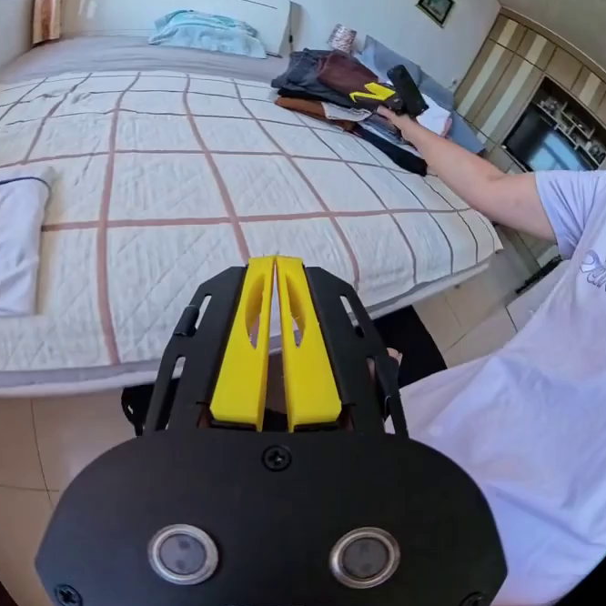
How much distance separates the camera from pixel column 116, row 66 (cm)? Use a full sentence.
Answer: The depth of pixel column 116, row 66 is 51.1 centimetres.
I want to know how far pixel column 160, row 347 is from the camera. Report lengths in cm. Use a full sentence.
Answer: Pixel column 160, row 347 sits 26.5 centimetres from the camera.
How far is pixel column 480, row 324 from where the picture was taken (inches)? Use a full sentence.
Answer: Pixel column 480, row 324 lies at roughly 60.6 inches from the camera.
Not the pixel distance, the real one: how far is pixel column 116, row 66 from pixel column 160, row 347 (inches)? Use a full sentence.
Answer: A string stretched from pixel column 116, row 66 to pixel column 160, row 347 would measure 43.8 inches.
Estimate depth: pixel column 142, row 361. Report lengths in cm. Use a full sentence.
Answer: Measured from the camera, pixel column 142, row 361 is 26.3 centimetres away.
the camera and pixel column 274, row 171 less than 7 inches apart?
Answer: No.
